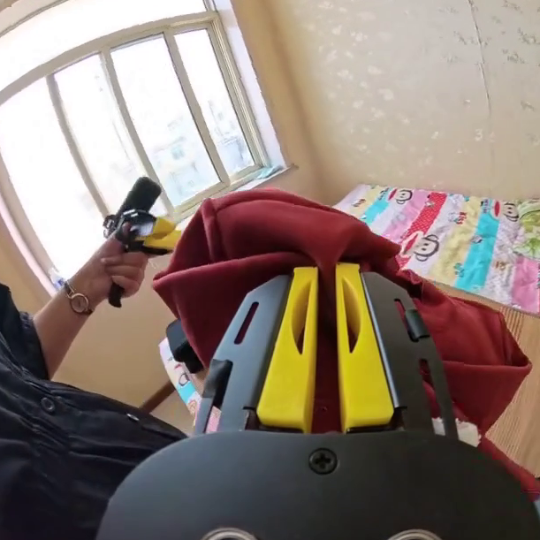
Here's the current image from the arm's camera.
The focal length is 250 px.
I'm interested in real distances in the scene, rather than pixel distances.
[request] Straight-line distance, point (155, 163) to point (201, 163)?
[reply] 0.35 metres
[request] distance from camera to point (324, 128)?
[reply] 1.86 metres
[request] Which object lies further away from the lens, point (499, 126) or point (155, 163)?
[reply] point (155, 163)
